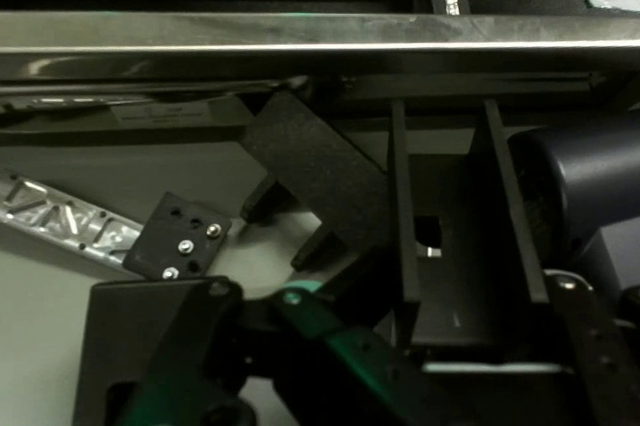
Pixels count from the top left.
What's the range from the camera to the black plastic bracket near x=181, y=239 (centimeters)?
19.5 cm.
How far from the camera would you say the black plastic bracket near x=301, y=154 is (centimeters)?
18.8 cm.
